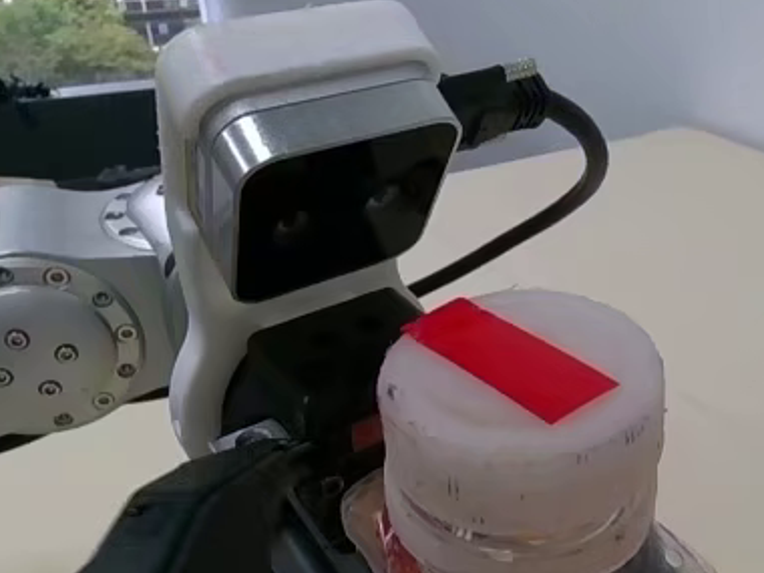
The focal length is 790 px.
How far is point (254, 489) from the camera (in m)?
0.086
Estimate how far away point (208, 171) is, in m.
0.132
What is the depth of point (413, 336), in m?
0.117
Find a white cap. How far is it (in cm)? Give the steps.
Pixel: (523, 401)
Edge pixels: (387, 442), (662, 442)
Span in pixels = 662 - 387 = 275 px
Physical span ≈ 3.7 cm
Depth = focal length * physical span / span in pixels = 790 * 3.7 / 275 = 10.6 cm
